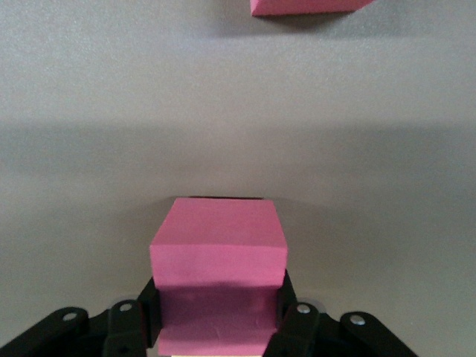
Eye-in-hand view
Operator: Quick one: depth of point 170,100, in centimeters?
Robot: 16.7
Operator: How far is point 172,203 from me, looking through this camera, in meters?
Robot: 0.187
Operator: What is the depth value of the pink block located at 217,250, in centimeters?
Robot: 12.5
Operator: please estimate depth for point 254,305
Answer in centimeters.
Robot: 13.4
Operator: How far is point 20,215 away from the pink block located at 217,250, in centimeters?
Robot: 14.6
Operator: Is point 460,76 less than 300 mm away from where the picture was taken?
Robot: yes
